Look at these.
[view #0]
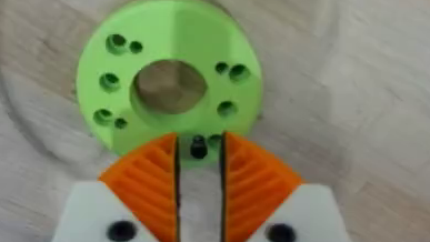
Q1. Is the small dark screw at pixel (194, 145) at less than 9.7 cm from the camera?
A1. No

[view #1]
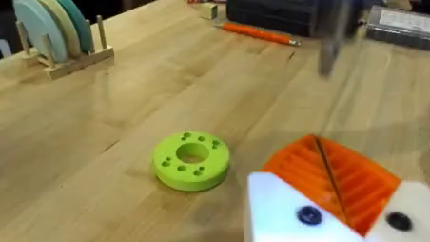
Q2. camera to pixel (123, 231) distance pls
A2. Approximately 33.6 cm

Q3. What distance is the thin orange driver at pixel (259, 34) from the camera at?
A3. Approximately 75.6 cm

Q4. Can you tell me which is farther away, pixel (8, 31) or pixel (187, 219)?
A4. Pixel (8, 31)

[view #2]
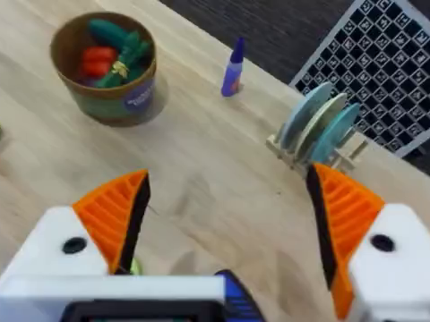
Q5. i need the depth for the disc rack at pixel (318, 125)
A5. Approximately 43.3 cm

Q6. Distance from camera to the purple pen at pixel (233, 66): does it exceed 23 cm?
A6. Yes

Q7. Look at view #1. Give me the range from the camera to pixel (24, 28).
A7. Approximately 58.6 cm

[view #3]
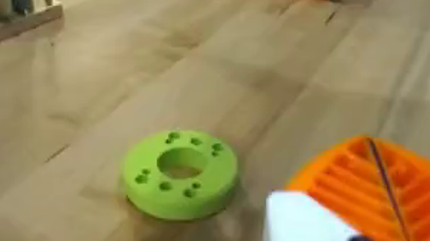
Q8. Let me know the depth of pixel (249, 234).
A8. Approximately 37.4 cm

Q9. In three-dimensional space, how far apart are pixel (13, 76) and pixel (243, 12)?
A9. Approximately 30.0 cm

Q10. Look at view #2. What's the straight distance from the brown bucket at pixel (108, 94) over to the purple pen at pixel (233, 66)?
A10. Approximately 19.3 cm

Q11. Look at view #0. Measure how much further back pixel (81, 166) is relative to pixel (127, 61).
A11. Approximately 4.8 cm

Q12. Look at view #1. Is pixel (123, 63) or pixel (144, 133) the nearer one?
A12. Pixel (144, 133)

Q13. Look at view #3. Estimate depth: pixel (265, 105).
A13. Approximately 51.1 cm

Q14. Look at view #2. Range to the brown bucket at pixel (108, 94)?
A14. Approximately 43.0 cm

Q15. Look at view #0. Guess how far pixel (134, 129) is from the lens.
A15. Approximately 20.2 cm

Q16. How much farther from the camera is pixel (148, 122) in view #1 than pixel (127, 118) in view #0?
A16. 28.7 cm

